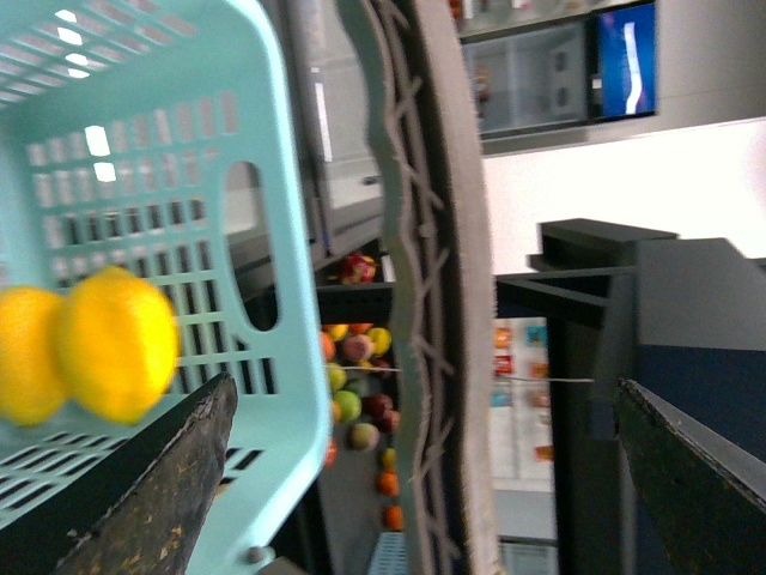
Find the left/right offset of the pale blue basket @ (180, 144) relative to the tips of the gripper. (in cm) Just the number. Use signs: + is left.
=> 14.2
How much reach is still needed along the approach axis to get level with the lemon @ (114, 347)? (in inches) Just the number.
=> 5.8
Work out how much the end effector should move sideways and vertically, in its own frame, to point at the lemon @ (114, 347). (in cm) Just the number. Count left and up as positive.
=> [16.6, -9.8]
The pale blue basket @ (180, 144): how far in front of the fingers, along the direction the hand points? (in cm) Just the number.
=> 24.3
